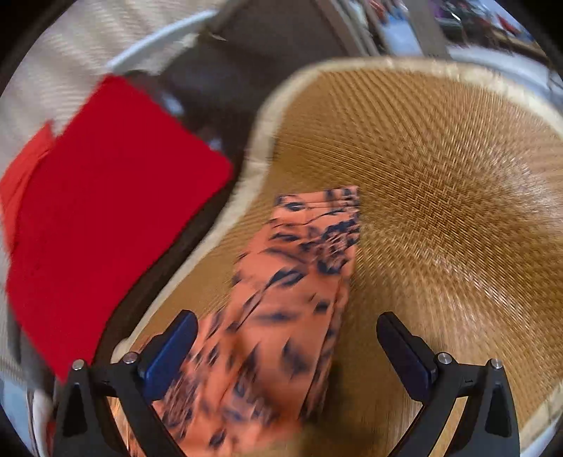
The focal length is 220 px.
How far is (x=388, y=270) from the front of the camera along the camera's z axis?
17.2 cm

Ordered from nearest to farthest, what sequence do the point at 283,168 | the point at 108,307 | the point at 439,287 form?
the point at 439,287 < the point at 283,168 < the point at 108,307

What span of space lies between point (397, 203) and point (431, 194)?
1.37 inches

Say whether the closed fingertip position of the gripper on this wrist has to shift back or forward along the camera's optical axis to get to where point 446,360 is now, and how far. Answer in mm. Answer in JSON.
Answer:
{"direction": "back", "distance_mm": 70}

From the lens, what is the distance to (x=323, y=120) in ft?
0.725

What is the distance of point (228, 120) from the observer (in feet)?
1.296

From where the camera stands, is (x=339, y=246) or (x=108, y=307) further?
(x=108, y=307)

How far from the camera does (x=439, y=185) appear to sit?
0.145 m

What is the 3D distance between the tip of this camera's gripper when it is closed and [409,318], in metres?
0.097

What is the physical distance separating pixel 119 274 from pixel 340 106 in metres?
0.525

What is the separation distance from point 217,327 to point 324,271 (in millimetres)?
112

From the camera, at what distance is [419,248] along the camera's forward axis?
0.540ft

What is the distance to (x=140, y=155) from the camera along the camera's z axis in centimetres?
35.8

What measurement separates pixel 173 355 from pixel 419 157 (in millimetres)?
222

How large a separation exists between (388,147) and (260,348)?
20.4 centimetres

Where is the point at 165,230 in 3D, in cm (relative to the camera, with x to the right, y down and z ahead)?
(-24.2, -3.3, 40.2)

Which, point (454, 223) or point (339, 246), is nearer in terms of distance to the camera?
point (454, 223)

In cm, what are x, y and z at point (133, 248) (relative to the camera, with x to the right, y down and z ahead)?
(-32.3, 0.4, 39.2)

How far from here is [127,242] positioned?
38.7 cm

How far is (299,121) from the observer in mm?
245

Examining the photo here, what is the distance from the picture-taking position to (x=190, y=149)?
0.386 m

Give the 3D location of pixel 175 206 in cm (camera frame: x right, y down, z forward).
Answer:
(-21.8, -8.2, 39.8)

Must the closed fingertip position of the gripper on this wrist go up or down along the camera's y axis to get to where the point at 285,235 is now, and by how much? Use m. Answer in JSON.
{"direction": "up", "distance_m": 0.048}

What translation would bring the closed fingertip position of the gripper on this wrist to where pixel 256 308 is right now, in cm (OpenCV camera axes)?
(-2.2, 1.1, 3.3)

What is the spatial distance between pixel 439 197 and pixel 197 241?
0.389 m

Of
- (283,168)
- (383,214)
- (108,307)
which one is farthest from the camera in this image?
(108,307)

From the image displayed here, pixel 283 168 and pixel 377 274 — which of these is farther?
pixel 283 168
